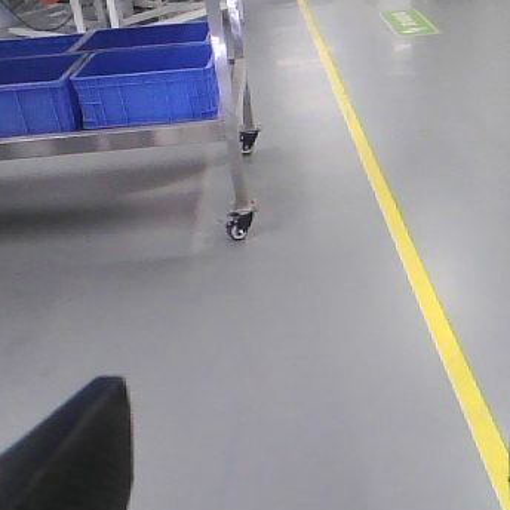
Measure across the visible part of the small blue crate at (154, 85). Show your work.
True size ≈ 39.7 cm
Edge pixels: (77, 93), (216, 79)
Size in pixels = √((216 − 77)² + (93 − 79)²) = 140 px
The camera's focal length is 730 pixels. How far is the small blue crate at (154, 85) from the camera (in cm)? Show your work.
Depth = focal length × true size / size in pixels = 730 × 39.7 / 140 = 207.0 cm
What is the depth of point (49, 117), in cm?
209.7
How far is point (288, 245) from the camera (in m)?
2.221
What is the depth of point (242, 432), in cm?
152.0
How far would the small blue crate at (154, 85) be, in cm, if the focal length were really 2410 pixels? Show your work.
Depth = focal length × true size / size in pixels = 2410 × 39.7 / 140 = 683.4 cm
